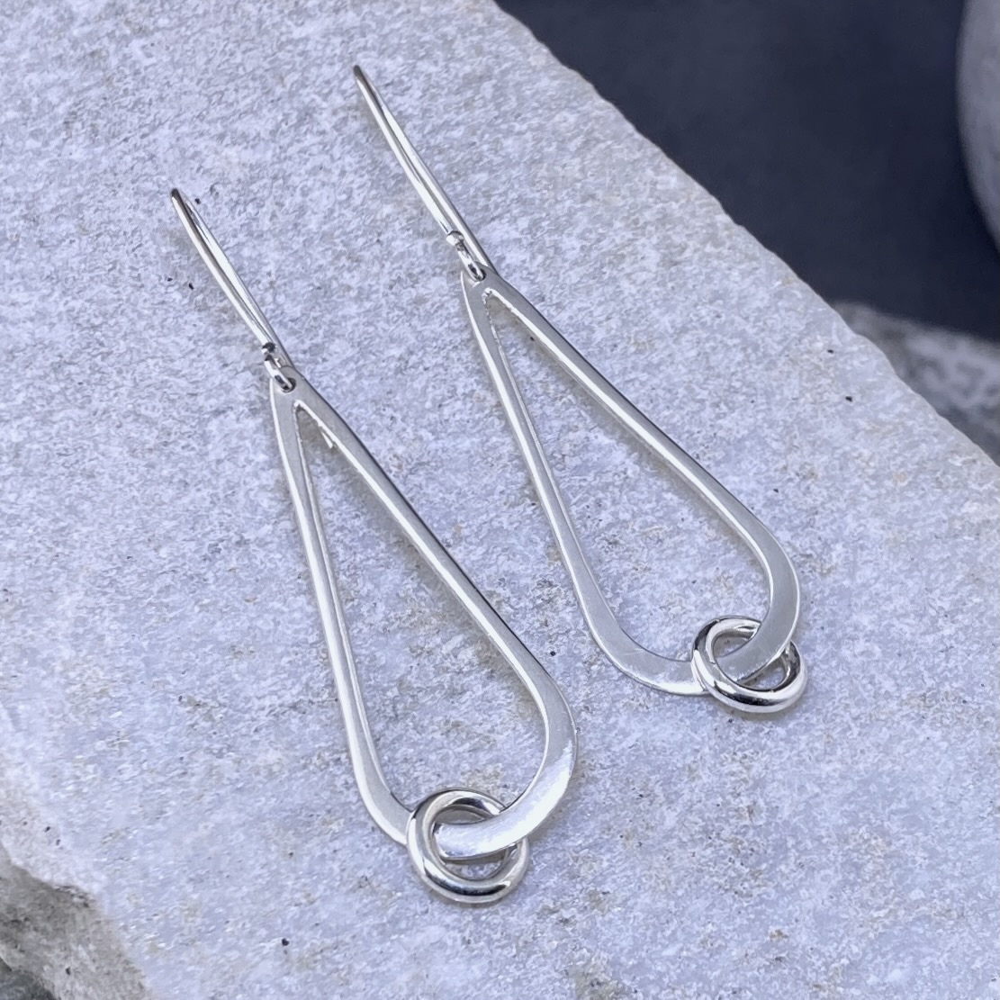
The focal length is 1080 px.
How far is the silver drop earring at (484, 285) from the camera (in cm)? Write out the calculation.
Edge pixels: (353, 73), (797, 579)
Real span: about 5.9 cm
Apparent span = sqrt((797 - 353)^2 + (579 - 73)^2) = 673 px
Distance = focal length * real span / apparent span = 1080 * 5.9 / 673 = 9.5 cm
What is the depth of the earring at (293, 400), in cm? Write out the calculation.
Edge pixels: (173, 200), (576, 732)
Real span: about 5.6 cm
Apparent span = sqrt((576 - 173)^2 + (732 - 200)^2) = 667 px
Distance = focal length * real span / apparent span = 1080 * 5.6 / 667 = 9.1 cm
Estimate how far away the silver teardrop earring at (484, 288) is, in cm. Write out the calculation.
Edge pixels: (357, 85), (800, 589)
Real span: about 5.9 cm
Apparent span = sqrt((800 - 357)^2 + (589 - 85)^2) = 671 px
Distance = focal length * real span / apparent span = 1080 * 5.9 / 671 = 9.5 cm
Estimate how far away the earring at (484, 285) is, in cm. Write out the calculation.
Edge pixels: (353, 73), (797, 579)
Real span: about 5.9 cm
Apparent span = sqrt((797 - 353)^2 + (579 - 73)^2) = 673 px
Distance = focal length * real span / apparent span = 1080 * 5.9 / 673 = 9.5 cm
